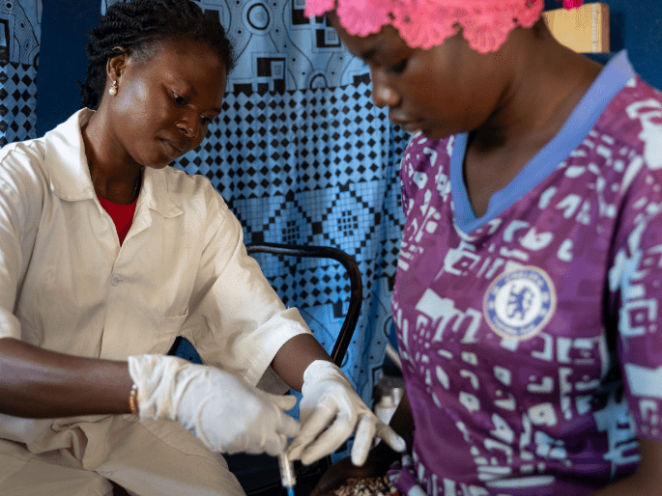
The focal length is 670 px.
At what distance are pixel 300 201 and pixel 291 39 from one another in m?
0.49

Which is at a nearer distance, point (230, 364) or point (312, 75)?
point (230, 364)

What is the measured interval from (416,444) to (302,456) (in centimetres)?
17

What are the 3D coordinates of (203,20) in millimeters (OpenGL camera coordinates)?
(-248, 442, -1289)

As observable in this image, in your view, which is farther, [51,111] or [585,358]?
[51,111]

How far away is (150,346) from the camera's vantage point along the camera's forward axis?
1.31 meters

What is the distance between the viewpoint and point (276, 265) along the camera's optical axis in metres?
2.07

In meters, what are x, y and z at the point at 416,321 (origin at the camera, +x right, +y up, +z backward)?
(0.11, -0.09, -0.86)

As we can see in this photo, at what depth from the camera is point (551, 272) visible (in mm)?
696

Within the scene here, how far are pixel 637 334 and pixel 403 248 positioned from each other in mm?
399

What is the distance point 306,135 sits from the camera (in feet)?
6.79

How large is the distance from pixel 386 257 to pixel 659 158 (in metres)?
1.63

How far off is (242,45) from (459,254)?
4.33ft

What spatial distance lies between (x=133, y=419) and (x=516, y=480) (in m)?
0.78

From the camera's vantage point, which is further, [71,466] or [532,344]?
[71,466]

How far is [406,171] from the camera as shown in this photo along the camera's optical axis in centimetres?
108

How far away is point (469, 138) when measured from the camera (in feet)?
3.08

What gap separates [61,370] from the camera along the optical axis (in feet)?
3.07

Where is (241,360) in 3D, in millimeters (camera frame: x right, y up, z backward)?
(-178, -223, -1322)

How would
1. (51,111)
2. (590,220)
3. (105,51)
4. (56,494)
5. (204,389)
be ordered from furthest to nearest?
(51,111)
(105,51)
(56,494)
(204,389)
(590,220)

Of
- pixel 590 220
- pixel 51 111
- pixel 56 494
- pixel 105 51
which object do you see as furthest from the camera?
pixel 51 111

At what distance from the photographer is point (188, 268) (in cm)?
134

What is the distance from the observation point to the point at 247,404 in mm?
929
